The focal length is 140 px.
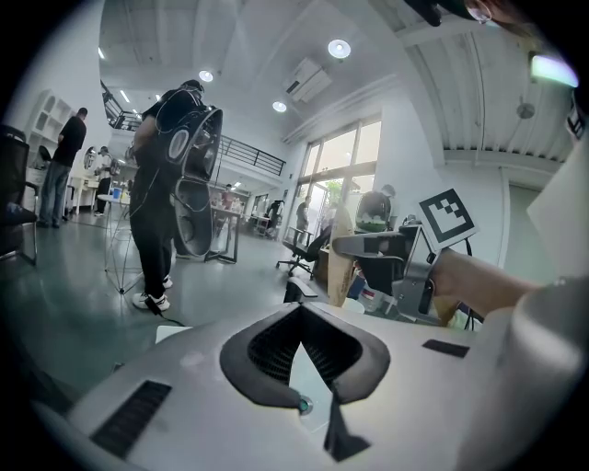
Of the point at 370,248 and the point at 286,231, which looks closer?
the point at 370,248

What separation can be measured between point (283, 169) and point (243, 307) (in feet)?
20.58

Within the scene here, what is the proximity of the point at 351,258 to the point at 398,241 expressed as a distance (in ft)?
0.26

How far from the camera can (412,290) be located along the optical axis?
0.441ft

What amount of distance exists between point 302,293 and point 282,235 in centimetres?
533.6

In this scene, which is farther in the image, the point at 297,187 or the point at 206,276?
the point at 297,187

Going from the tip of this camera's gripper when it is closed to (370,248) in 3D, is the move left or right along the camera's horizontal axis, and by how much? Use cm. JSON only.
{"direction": "right", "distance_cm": 9.0}

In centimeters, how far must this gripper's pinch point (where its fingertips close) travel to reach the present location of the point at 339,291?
12.8

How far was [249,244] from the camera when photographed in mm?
3461

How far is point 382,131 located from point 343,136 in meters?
1.77

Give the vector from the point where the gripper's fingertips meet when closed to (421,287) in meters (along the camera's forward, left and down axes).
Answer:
(0.016, -0.138, 0.010)

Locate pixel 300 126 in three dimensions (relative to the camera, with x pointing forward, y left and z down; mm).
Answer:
(4612, -119, -4199)

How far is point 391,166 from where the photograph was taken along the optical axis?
2.25 m

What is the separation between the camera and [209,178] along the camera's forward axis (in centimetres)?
73.7

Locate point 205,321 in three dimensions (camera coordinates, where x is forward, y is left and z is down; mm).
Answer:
(748, 620, 593)

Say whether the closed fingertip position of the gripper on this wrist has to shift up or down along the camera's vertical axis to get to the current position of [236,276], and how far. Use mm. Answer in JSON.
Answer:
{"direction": "down", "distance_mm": 458}

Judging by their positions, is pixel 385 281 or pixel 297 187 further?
pixel 297 187

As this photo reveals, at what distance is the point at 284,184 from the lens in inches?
228.94

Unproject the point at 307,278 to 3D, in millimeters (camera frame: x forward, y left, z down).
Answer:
(2231, -172, 731)

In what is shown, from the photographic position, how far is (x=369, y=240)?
0.17 m

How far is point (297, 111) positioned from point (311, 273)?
18.287ft

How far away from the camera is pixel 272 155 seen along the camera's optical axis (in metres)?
5.75

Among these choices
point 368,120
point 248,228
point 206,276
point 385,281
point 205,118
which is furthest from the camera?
point 248,228

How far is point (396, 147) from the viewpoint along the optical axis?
7.117 ft

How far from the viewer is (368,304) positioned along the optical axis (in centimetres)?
153.0

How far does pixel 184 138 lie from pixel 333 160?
14.813ft

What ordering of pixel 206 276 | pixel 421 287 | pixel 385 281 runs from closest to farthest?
pixel 421 287 → pixel 385 281 → pixel 206 276
